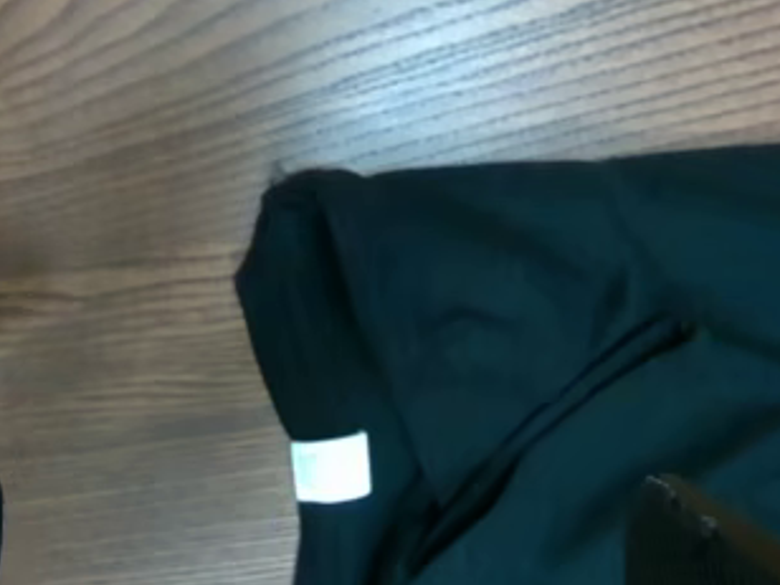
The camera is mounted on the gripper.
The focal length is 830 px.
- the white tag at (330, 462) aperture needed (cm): 3
